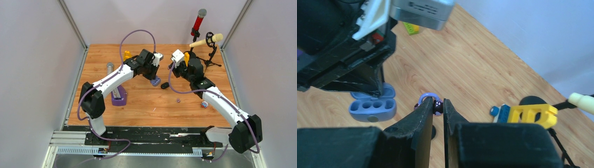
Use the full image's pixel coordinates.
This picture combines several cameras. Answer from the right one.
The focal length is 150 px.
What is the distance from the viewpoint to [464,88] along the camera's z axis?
433 millimetres

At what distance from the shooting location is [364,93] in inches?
7.77

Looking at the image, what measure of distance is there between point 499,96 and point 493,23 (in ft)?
0.854

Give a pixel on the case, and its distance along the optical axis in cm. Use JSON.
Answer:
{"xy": [372, 107], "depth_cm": 20.7}

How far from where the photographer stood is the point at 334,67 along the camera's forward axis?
5.13 inches

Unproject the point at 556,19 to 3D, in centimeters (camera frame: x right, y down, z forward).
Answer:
(29.8, -16.9, 39.3)

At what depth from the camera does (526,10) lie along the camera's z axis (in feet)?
1.410

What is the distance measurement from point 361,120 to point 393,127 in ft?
0.545

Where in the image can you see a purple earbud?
[427, 94]

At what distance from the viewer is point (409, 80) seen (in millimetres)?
405

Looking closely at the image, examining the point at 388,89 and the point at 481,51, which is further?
the point at 481,51

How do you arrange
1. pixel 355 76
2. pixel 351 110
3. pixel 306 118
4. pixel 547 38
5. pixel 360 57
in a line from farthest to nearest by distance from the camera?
1. pixel 547 38
2. pixel 306 118
3. pixel 351 110
4. pixel 355 76
5. pixel 360 57

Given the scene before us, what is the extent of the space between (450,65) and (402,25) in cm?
20.1

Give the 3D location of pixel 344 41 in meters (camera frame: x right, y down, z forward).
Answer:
(-0.069, -0.029, 0.104)

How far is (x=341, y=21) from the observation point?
4.53 inches

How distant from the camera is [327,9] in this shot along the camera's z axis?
0.356 ft

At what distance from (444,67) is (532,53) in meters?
0.299

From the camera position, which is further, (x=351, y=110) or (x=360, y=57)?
(x=351, y=110)

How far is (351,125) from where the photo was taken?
0.331m
